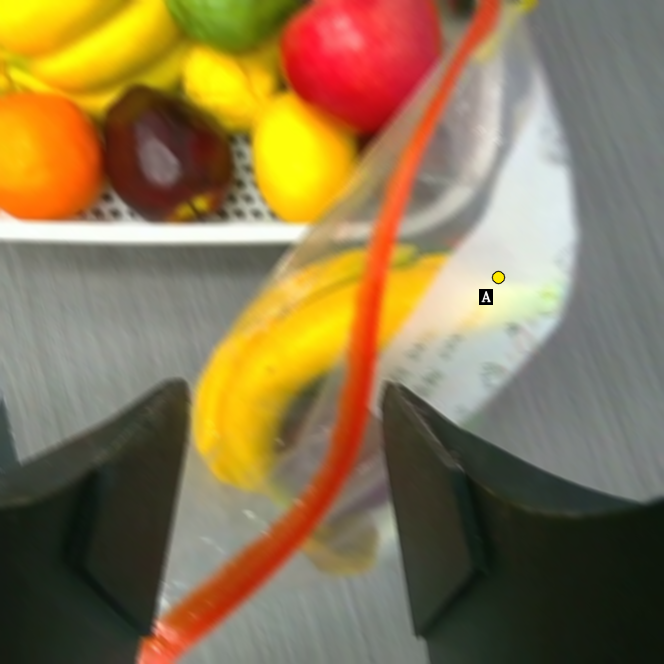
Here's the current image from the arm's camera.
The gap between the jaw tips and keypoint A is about 0.088 meters.
